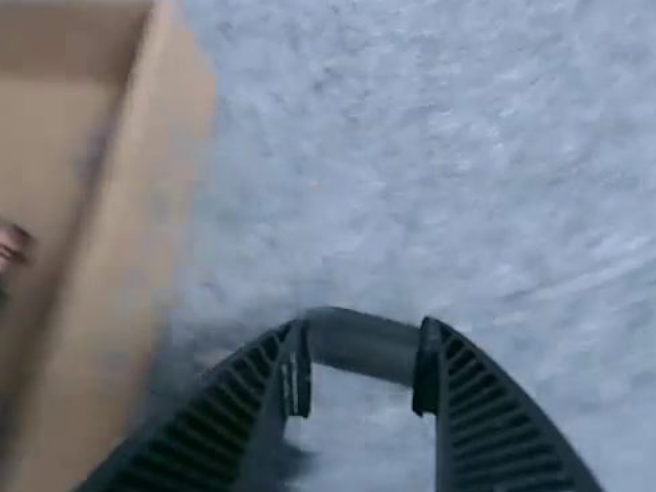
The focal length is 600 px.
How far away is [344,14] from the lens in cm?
25.0

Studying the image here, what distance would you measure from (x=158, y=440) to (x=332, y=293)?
11.6 centimetres

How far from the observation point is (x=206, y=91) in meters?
0.220

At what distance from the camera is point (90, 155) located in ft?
0.772

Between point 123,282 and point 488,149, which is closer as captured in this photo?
point 123,282

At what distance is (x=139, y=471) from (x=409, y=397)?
0.115m

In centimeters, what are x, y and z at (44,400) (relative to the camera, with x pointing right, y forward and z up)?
(-6.5, 14.6, -3.6)

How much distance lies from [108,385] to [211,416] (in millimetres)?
85

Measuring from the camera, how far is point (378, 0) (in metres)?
0.251

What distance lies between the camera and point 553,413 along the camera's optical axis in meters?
0.181

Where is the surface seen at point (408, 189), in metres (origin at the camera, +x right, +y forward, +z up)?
(0.029, 0.216, 0.021)

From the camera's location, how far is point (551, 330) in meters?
0.191

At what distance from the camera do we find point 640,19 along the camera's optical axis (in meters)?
0.231

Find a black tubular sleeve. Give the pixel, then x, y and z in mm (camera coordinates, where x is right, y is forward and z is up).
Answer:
(364, 341), at (10, 173, -27)

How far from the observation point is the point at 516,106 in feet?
0.733

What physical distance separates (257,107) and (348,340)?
108 mm

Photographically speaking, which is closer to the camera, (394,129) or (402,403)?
(402,403)

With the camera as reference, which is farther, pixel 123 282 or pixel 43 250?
pixel 43 250
